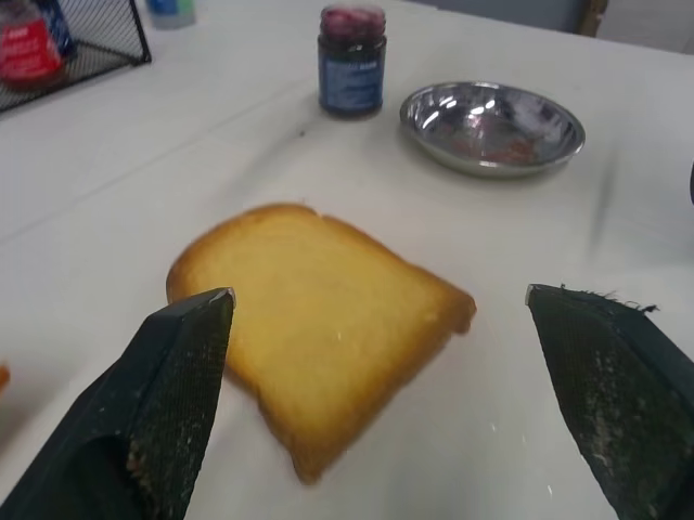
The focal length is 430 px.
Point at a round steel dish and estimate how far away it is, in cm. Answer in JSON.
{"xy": [483, 129], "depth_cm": 35.7}
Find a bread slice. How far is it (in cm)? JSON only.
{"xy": [338, 320], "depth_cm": 19.6}
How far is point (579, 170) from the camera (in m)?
0.321
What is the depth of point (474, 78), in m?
0.435
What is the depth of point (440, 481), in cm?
16.3
